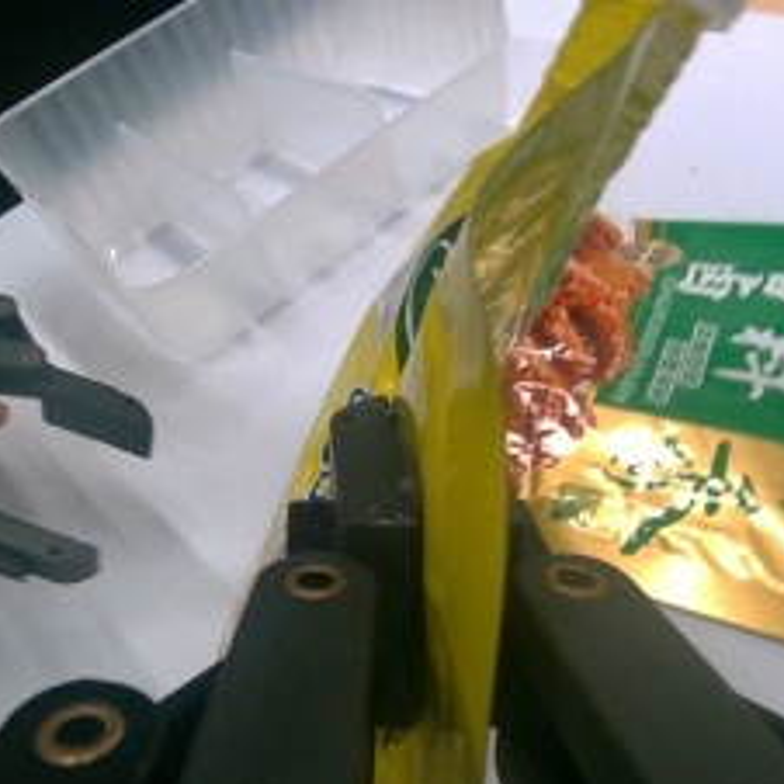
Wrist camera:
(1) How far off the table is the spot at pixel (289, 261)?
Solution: about 2.2 cm
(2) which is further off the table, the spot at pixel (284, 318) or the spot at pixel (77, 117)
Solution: the spot at pixel (77, 117)
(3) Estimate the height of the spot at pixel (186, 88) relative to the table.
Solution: about 5.7 cm
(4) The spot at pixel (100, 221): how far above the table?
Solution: about 2.4 cm
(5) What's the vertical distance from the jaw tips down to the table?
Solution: about 12.9 cm
